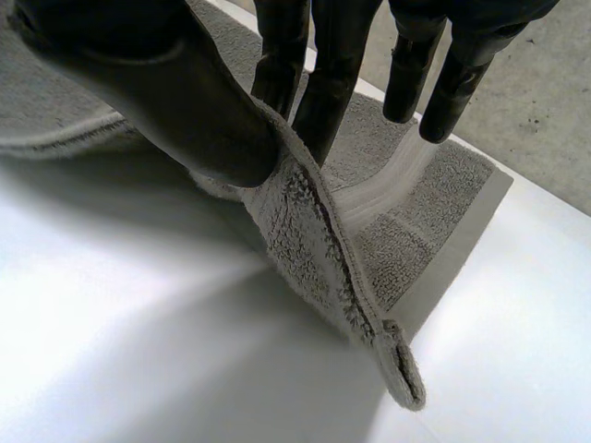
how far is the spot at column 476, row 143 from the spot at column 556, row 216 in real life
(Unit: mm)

~182 mm

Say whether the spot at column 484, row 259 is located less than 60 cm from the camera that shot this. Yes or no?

yes

